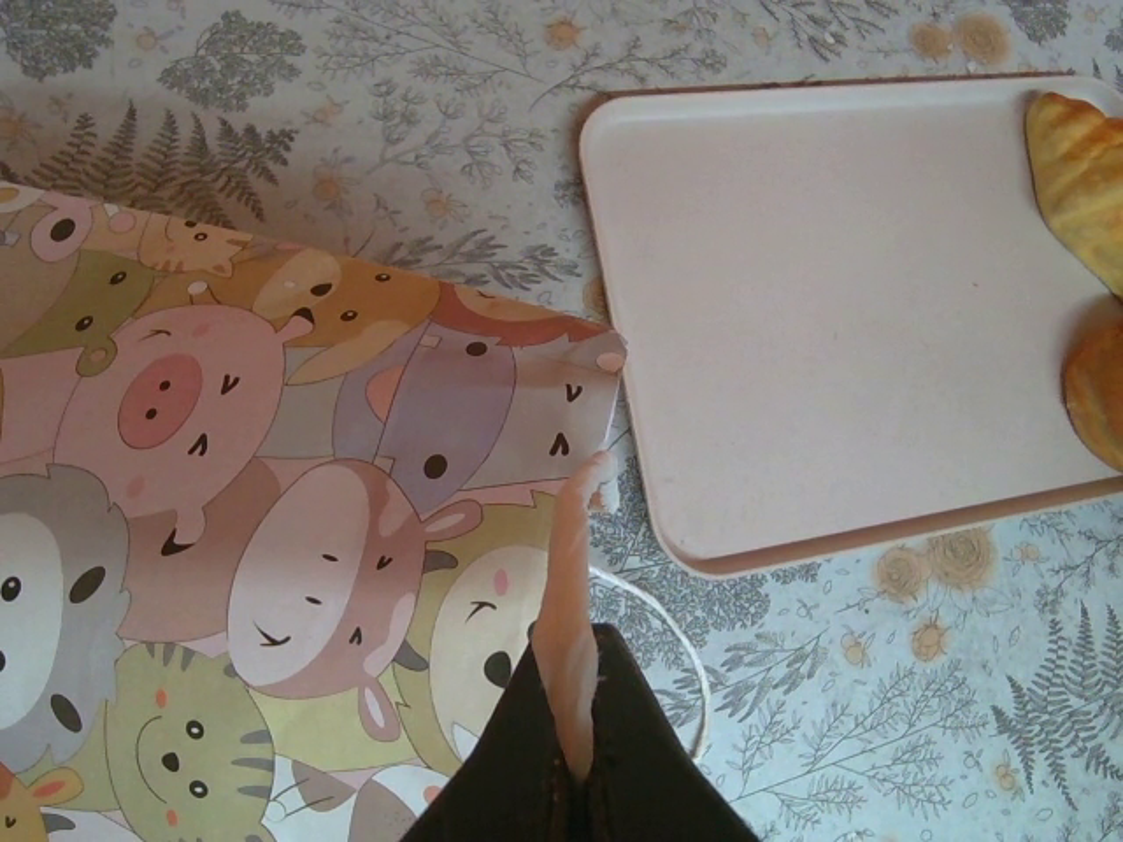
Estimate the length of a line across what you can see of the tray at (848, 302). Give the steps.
True size: about 28.0 cm
Edge pixels: (849, 84), (872, 543)
Size in the image = sqrt((872 - 849)^2 + (543 - 84)^2) = 460 px
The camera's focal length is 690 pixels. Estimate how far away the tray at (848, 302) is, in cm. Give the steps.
Depth = focal length * true size / size in the image = 690 * 28.0 / 460 = 42.0 cm
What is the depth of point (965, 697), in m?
0.37
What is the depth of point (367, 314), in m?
0.18
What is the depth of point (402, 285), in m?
0.18
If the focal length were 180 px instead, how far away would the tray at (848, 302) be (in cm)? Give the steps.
Depth = focal length * true size / size in the image = 180 * 28.0 / 460 = 11.0 cm
